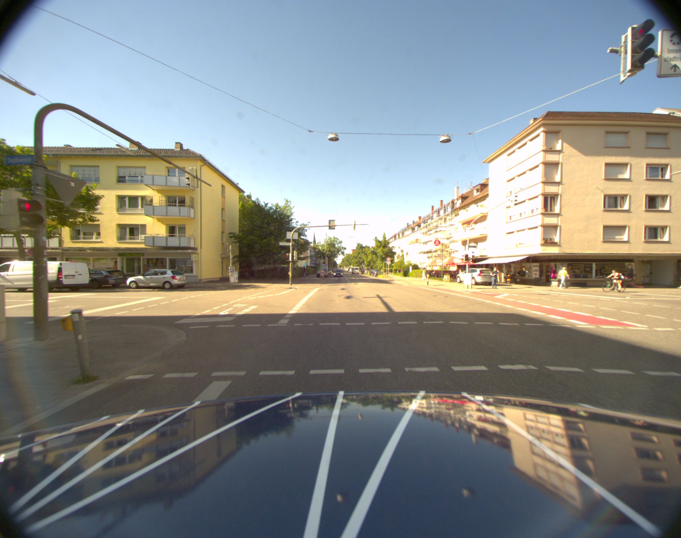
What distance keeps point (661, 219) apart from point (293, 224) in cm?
3638

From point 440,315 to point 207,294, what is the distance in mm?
13899

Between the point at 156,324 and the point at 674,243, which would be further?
the point at 674,243

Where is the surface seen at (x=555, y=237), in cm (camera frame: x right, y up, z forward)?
(1912, 306, 2139)

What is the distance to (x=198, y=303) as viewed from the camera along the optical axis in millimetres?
11156

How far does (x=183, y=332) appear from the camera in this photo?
650 cm

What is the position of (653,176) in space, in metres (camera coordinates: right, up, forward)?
(28.18, 8.59, 21.60)

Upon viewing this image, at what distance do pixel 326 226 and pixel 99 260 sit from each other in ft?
72.5

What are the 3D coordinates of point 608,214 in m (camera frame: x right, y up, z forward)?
(23.64, 5.06, 21.20)

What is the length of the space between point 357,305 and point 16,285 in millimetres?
20207

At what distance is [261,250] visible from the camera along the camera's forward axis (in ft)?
91.8

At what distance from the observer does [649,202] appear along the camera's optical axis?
904 inches

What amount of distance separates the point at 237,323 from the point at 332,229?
51.6ft

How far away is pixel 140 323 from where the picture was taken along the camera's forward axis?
7.49 m

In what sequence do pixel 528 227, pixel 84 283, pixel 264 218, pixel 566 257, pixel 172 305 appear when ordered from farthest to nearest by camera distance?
1. pixel 264 218
2. pixel 528 227
3. pixel 566 257
4. pixel 84 283
5. pixel 172 305

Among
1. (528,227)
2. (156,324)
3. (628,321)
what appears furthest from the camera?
(528,227)

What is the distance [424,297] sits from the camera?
13502 millimetres

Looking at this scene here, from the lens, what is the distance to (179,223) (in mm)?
22906

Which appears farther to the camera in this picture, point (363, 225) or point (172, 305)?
point (363, 225)

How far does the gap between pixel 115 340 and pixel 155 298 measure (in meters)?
8.47

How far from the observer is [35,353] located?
15.2 ft

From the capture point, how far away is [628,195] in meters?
21.2

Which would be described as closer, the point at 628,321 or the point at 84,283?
the point at 628,321
